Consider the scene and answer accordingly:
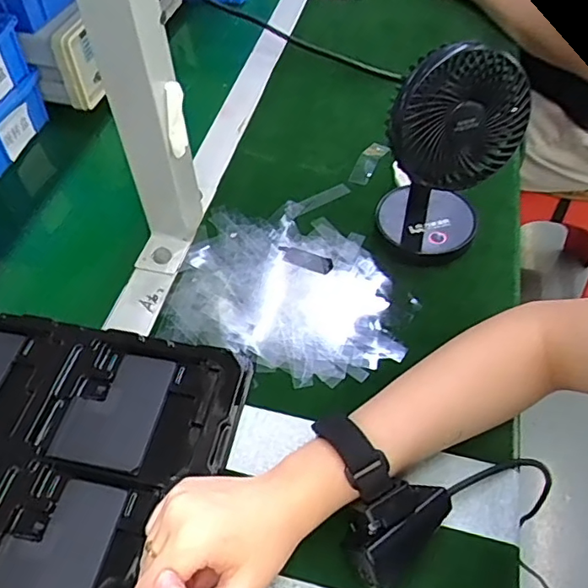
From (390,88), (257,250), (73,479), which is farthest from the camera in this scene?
(390,88)

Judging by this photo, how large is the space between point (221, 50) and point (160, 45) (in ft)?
1.832

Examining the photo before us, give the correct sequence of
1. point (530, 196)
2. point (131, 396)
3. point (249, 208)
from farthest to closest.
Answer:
1. point (530, 196)
2. point (249, 208)
3. point (131, 396)

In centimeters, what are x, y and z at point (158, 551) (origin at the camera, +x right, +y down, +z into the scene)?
(-7.5, 14.2, 31.5)

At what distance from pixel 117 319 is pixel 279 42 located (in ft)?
1.834

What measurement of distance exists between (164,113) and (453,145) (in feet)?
0.754

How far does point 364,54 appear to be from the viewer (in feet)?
3.710

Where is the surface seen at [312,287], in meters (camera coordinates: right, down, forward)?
(0.017, -0.006, 0.527)

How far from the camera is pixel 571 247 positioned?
1.802m

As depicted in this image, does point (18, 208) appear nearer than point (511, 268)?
No

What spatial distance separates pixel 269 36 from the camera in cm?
86.5

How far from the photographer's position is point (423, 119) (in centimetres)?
43.6

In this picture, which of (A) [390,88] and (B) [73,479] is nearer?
(B) [73,479]

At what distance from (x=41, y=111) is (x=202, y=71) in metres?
0.367

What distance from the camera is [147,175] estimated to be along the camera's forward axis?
1.636 feet

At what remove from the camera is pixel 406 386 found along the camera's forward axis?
0.410 m

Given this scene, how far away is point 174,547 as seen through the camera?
0.307 meters

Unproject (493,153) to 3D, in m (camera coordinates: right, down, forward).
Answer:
(0.163, -0.114, 0.465)

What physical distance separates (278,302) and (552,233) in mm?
1728

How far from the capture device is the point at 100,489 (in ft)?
1.277

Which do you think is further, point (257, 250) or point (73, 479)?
point (257, 250)

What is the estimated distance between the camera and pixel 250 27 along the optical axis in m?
0.864

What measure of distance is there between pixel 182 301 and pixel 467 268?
270 mm
